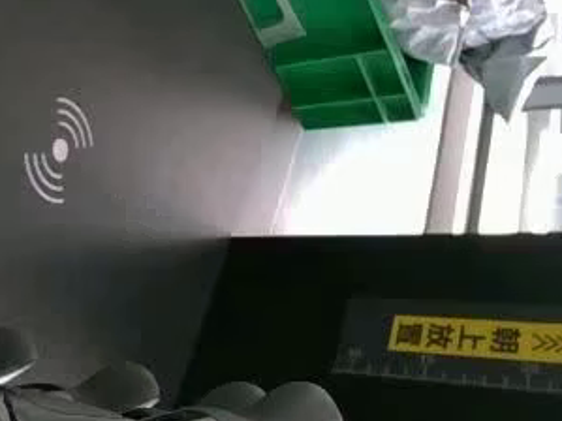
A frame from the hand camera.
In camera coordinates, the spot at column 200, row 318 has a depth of 508 millimeters.
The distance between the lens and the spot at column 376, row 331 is 464 millimeters.
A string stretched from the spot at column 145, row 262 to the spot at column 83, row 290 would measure 59 millimeters.
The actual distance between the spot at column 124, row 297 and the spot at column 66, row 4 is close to 160 millimeters.
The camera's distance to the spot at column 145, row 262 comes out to 458 millimeters.
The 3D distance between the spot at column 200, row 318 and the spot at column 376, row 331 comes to 111 millimeters.
